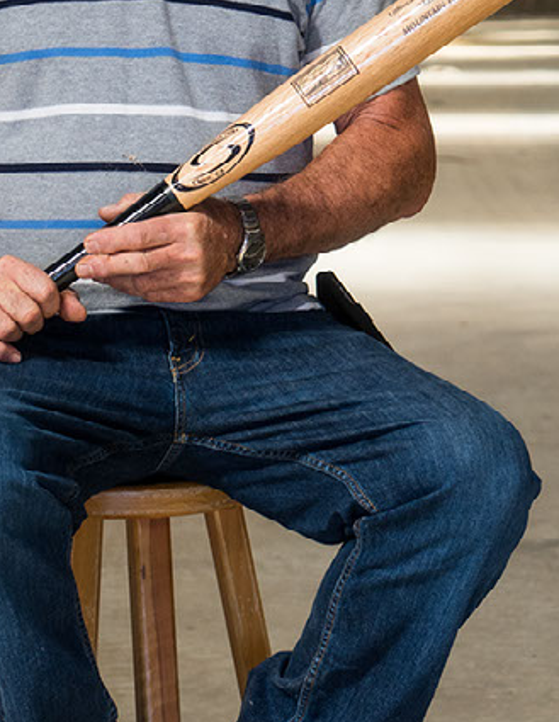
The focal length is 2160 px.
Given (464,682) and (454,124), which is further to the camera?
(454,124)

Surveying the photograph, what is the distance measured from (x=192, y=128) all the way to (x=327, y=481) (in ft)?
1.52

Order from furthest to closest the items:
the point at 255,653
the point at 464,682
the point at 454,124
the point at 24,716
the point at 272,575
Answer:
the point at 454,124 > the point at 272,575 > the point at 464,682 > the point at 255,653 > the point at 24,716

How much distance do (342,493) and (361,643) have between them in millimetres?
175

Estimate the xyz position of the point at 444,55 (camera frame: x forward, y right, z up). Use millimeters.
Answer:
(27305, 2072, 3851)

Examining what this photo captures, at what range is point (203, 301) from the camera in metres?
2.62

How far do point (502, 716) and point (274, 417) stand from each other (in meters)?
1.47

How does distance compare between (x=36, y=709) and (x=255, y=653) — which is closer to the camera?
(x=36, y=709)

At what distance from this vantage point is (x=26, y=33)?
2617mm

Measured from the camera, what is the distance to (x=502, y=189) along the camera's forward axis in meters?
12.0

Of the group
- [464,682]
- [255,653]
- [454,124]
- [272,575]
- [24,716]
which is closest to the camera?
[24,716]

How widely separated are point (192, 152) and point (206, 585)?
2101 millimetres

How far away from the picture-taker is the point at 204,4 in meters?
2.64

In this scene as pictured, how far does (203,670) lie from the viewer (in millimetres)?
4041

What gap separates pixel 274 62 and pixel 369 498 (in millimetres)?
580

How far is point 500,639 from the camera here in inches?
167

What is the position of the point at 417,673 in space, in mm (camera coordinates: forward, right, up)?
(2431, 153, -349)

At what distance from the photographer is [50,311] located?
242 cm

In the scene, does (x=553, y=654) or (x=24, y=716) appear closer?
(x=24, y=716)

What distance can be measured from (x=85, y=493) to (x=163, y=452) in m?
0.12

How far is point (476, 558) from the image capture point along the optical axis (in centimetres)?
241

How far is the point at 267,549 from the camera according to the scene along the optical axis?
4.89 metres

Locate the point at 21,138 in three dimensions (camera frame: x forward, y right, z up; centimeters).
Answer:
(261, -31, 27)
